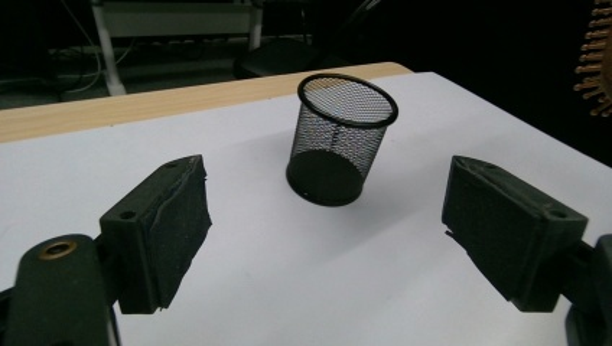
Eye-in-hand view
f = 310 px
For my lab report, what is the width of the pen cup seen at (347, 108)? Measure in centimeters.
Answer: Roughly 7.5 cm
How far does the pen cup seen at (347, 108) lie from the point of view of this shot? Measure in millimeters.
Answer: Roughly 315 mm
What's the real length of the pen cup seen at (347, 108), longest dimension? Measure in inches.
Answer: Roughly 5.0 in
